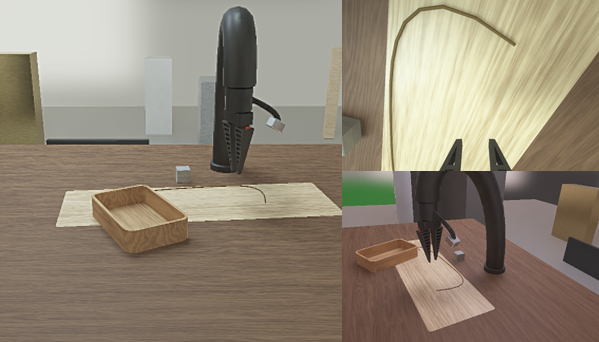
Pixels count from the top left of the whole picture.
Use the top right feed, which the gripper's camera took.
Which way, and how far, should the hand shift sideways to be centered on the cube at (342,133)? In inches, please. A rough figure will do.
Best guess: 7 inches to the left.
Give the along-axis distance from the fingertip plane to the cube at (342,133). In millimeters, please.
Something like 51 millimeters.
